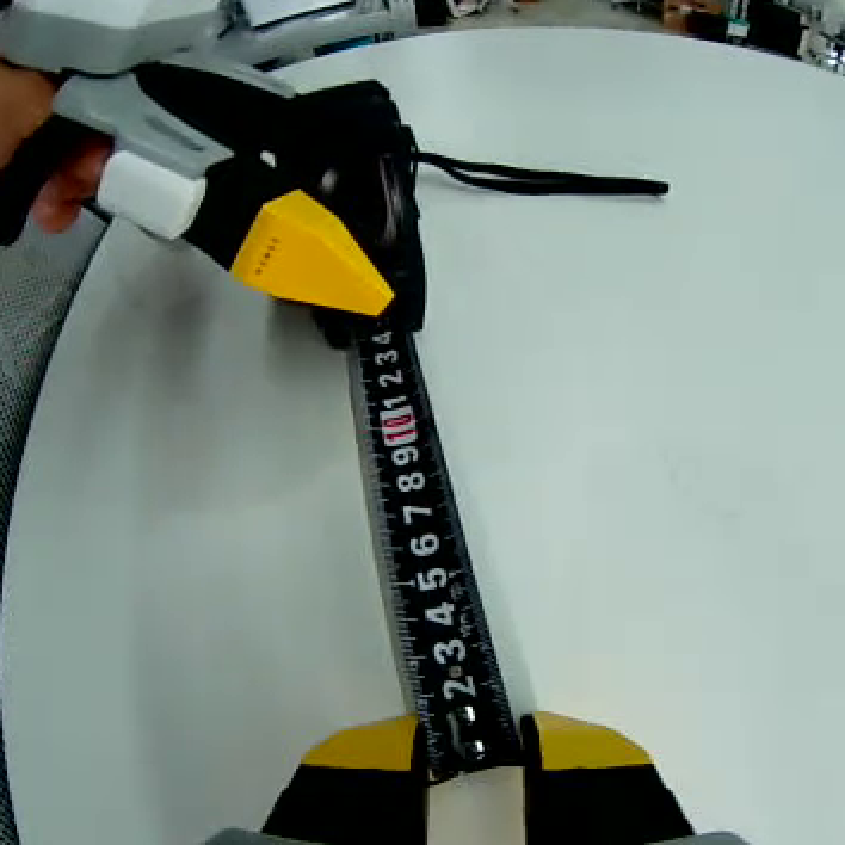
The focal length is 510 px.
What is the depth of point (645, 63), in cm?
34.8
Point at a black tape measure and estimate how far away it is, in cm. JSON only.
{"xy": [449, 664], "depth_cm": 11.7}
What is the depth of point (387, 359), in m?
0.166
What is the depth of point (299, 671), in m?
0.132
